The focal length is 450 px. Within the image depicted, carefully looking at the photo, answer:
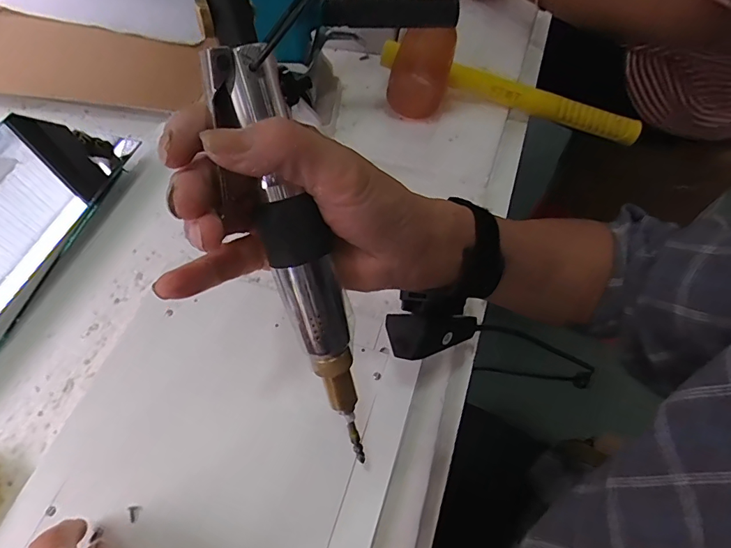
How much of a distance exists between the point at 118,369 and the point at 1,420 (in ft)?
0.314

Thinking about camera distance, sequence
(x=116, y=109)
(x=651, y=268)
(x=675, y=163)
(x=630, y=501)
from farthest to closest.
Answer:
(x=675, y=163) > (x=116, y=109) > (x=651, y=268) > (x=630, y=501)

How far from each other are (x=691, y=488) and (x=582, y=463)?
0.243 metres

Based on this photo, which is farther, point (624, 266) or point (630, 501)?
point (624, 266)

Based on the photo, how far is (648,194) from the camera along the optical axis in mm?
838

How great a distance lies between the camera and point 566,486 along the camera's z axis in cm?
46.4

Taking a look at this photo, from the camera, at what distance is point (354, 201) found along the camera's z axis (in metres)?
0.210

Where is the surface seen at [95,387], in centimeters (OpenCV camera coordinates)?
(-23.2, 9.8, 38.3)

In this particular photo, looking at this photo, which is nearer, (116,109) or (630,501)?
(630,501)

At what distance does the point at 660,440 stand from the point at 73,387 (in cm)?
44.3

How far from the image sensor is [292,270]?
0.225 metres

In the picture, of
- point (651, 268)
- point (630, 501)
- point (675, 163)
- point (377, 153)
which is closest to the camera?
point (630, 501)

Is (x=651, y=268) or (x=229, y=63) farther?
(x=651, y=268)

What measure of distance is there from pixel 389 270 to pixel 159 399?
24.4cm

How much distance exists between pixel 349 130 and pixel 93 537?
1.476ft

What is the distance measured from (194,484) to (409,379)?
180 mm

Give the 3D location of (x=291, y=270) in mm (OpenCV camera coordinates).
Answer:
(-38, -2, 225)

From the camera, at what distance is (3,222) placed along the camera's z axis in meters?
1.396

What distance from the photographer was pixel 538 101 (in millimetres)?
519

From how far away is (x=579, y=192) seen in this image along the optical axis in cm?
86.9

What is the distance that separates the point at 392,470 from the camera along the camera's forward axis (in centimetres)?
33.1

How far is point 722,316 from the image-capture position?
26.7 cm

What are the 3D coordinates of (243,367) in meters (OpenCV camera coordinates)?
(-0.102, 0.078, 0.373)
